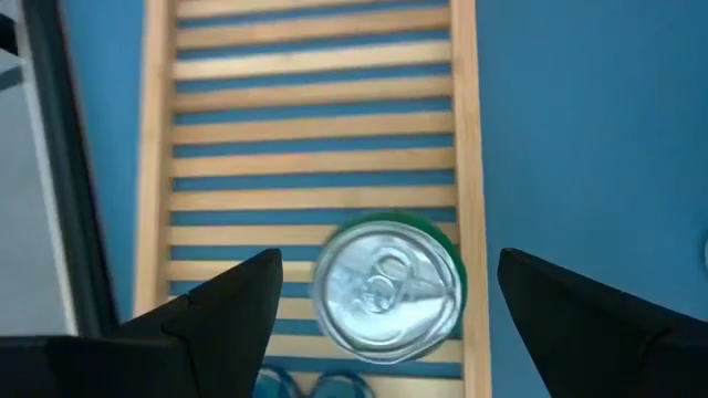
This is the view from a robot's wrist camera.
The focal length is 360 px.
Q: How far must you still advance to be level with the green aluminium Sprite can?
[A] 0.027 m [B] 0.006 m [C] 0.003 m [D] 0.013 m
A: [A]
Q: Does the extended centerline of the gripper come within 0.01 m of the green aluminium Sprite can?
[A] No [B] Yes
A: [A]
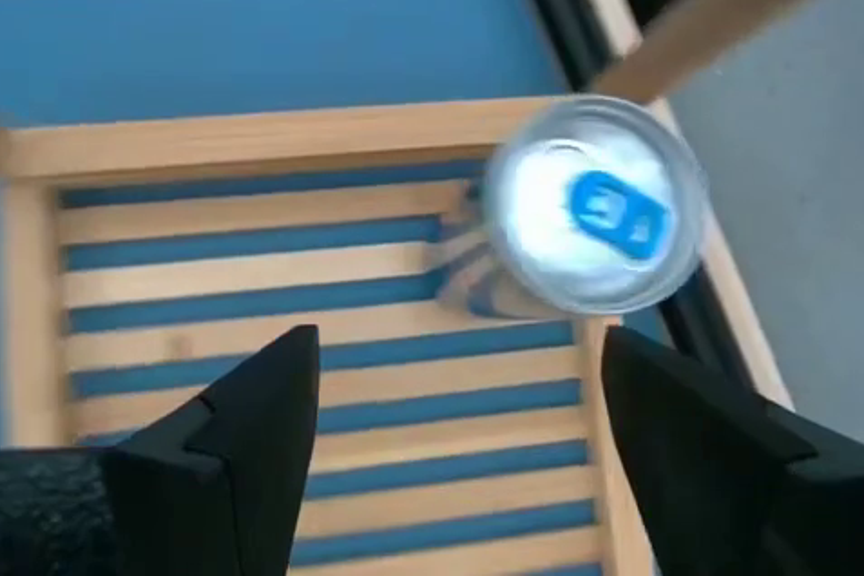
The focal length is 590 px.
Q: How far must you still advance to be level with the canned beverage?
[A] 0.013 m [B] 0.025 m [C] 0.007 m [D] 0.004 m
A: [B]
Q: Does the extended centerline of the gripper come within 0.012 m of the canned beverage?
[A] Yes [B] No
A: [B]
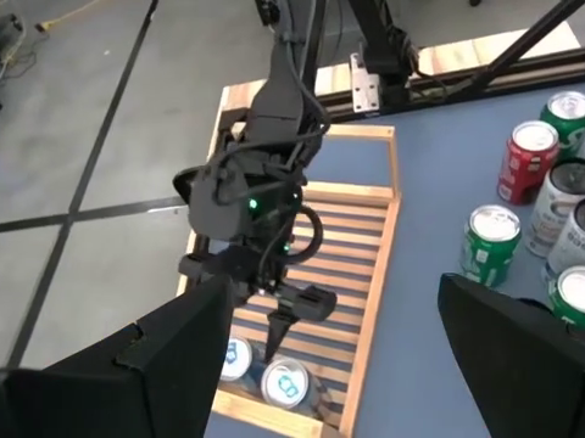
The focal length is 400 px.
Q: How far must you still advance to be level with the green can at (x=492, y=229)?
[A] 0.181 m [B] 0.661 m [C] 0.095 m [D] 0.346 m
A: [D]
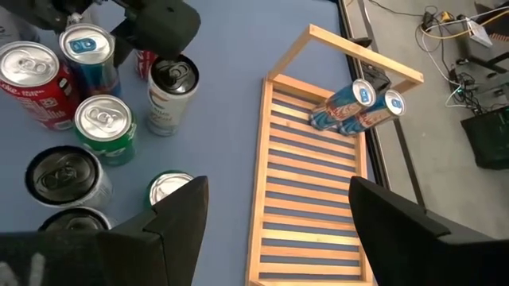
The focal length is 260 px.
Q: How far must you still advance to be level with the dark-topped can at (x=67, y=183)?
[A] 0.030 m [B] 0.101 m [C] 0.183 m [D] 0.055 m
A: [B]
